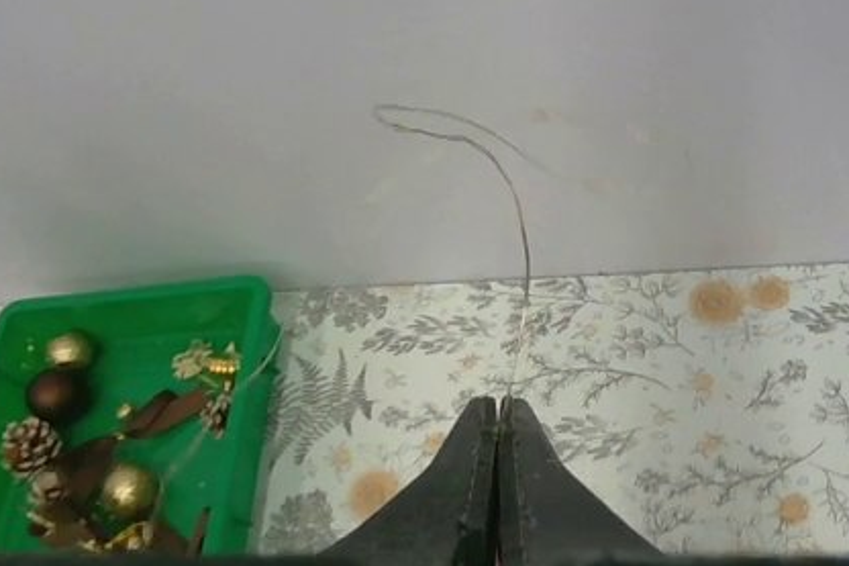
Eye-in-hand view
the gold ball seen at (131,487)_width ... 3.8 centimetres
which nearer the green tray seen at (139,327) vs the gold ball seen at (131,487) ... The gold ball
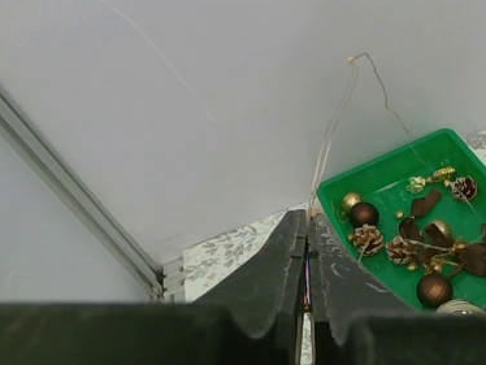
the brown ball seen at (435,292)_width ... 4.6 centimetres
which nearer the brown ball seen at (435,292) vs the gold ball seen at (352,196) ... The brown ball
